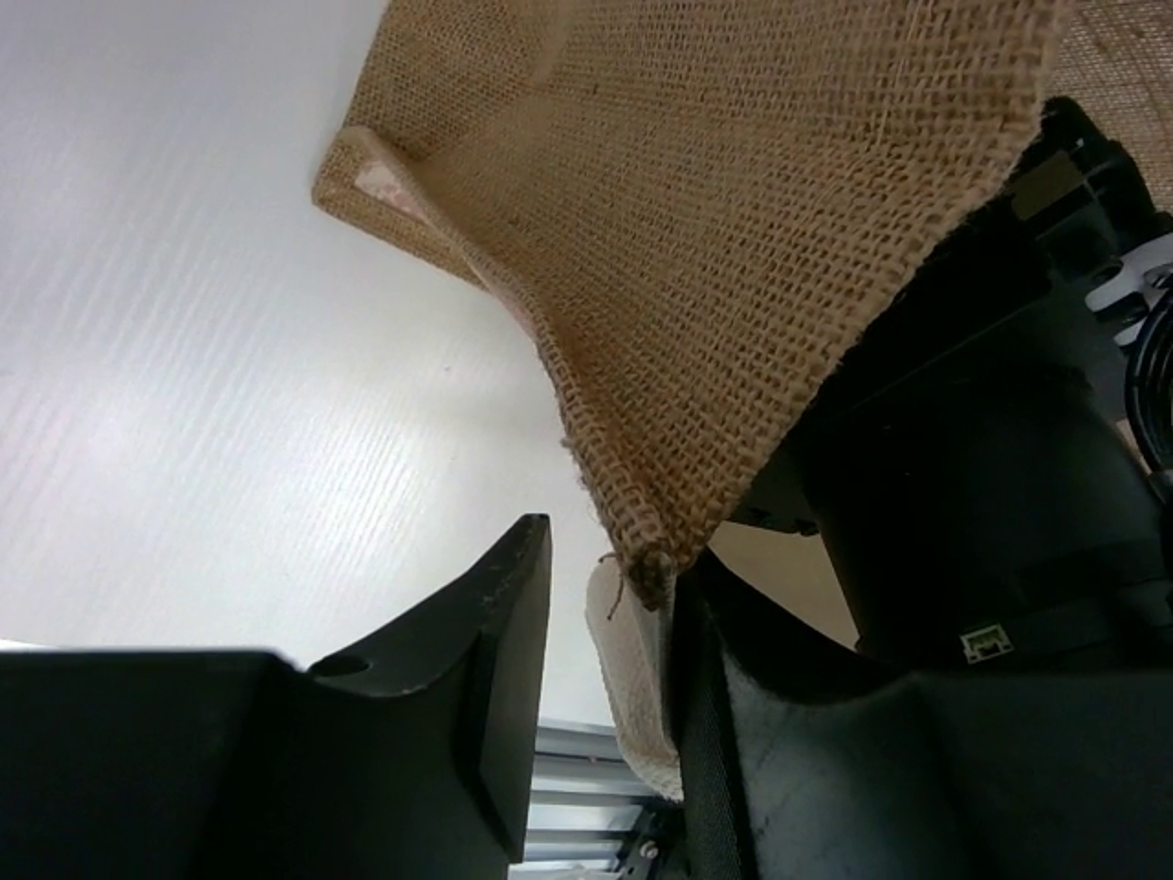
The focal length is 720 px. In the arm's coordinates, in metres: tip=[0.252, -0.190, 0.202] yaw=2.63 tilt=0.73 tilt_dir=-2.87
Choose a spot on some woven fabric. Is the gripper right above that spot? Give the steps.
Woven fabric: at (693, 187)
Going straight down, the gripper lands at: (360, 342)
Error right in the image ≈ 0.022 m
Error up in the image ≈ 0.067 m
Image right, in the arm's axes = (cos(yaw), sin(yaw)) = (cos(2.63), sin(2.63)) = (-0.872, 0.490)
Image up, in the arm's axes = (-sin(yaw), cos(yaw)) = (-0.490, -0.872)
Move = error right × image right + error up × image up = 0.022 × (-0.872, 0.490) + 0.067 × (-0.490, -0.872) = (-0.052, -0.048) m
New position = tip + move = (0.252, -0.190) + (-0.052, -0.048) = (0.200, -0.238) m
Length of the move = √((-0.052)² + (-0.048)²) = 0.071 m
Lined up (within 0.02 m)? 0.071 ≥ 0.02, so no
